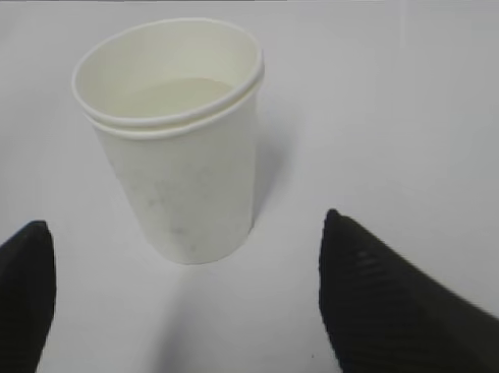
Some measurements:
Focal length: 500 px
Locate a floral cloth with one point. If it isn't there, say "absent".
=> absent
Give a pixel on the cup, and its distance along the optical axis in cm. If it isn't there, say "absent".
=> x=175, y=137, 16.9 cm
